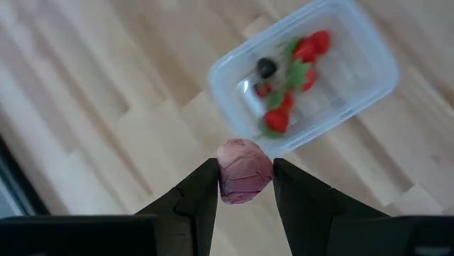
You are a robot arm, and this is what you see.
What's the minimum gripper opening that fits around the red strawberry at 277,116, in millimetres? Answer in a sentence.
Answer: I'd say 31mm.
